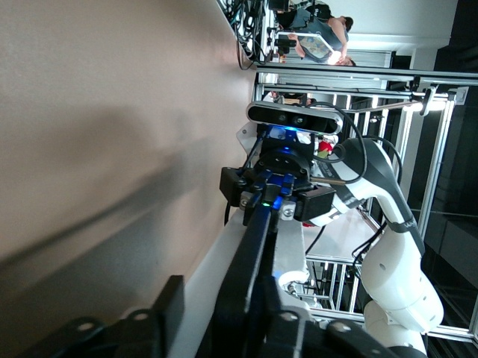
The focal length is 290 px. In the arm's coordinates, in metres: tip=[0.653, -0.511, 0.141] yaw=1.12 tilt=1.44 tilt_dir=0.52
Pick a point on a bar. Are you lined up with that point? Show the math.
Bar: pixel (250, 253)
Where the gripper would land, going straight down: (5, 263)
Error right in the image ~ 0.022 m
Error up in the image ~ 0.008 m
Image right, in the arm's axes = (cos(yaw), sin(yaw)) = (cos(1.12), sin(1.12)) = (0.436, 0.900)
Image up, in the arm's axes = (-sin(yaw), cos(yaw)) = (-0.900, 0.436)
Move = error right * image right + error up * image up = 0.022 * (0.436, 0.900) + 0.008 * (-0.900, 0.436) = (0.002, 0.023) m
New position = tip + move = (0.653, -0.511) + (0.002, 0.023) = (0.655, -0.488) m
Distance to move = sqrt(0.002**2 + 0.023**2) = 0.023 m
Lined up (within 0.02 m)? 0.023 >= 0.02, so no
